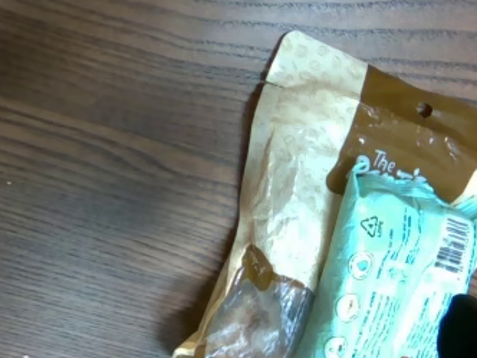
[request] Turning the photo 90 degrees so its left edge becomes the bottom, would the printed barcode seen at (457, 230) be below or above the gripper?
(A) above
(B) below
[reply] (A)
[request] Which half of the picture would contain the printed barcode, left or right, after a flip that keeps the top and bottom edges where they are?
(A) right
(B) left
[reply] (B)
